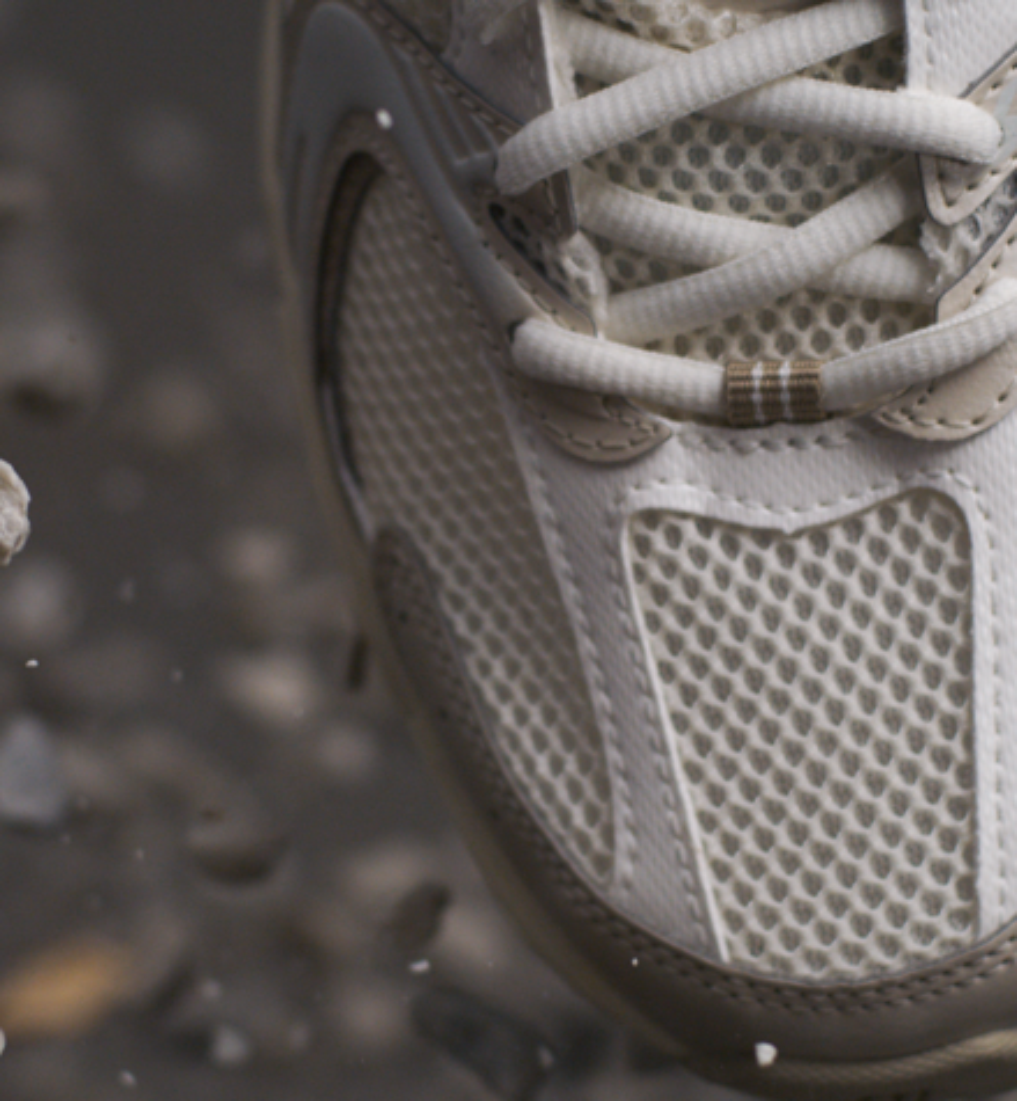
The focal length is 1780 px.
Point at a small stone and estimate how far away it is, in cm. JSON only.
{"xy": [274, 687], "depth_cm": 27.7}
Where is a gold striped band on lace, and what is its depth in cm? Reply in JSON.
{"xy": [774, 392], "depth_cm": 22.2}
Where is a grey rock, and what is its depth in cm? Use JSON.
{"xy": [235, 842], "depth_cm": 27.0}
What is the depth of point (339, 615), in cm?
27.8
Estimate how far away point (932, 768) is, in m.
0.230
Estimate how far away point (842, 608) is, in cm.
22.9
